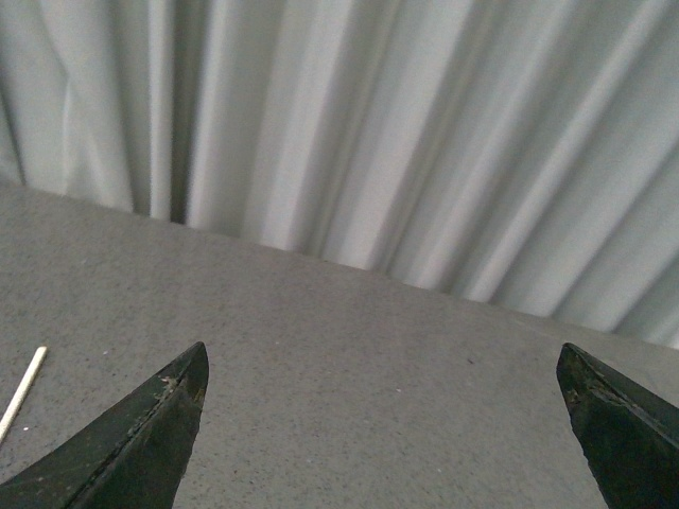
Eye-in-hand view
From the chopsticks at (23, 393), how far is the surface at (392, 475) (mm)? Roughly is fine. Use a full sentence.
A straight line from the chopsticks at (23, 393) to the surface at (392, 475) would be 333 mm long.
Estimate how far from the lens the chopsticks at (23, 393) is. Report lengths in mm. Roughly is fine. Use a full sentence.
The range from the camera to the chopsticks at (23, 393) is 357 mm.
depth of the surface at (18, 130)
Report lengths in mm. Roughly is fine. Use a full sentence.
From the lens, the surface at (18, 130) is about 574 mm away.
For the surface at (518, 109) and the surface at (160, 318), how much farther from the camera is the first (mm)? Roughly is fine. Use a full sentence.
The depth offset of the surface at (518, 109) relative to the surface at (160, 318) is 71 mm.
Camera-to-surface at (49, 310) range (mm)? Roughly is fine. Use a full sentence.
The distance between the lens and the surface at (49, 310) is 438 mm.
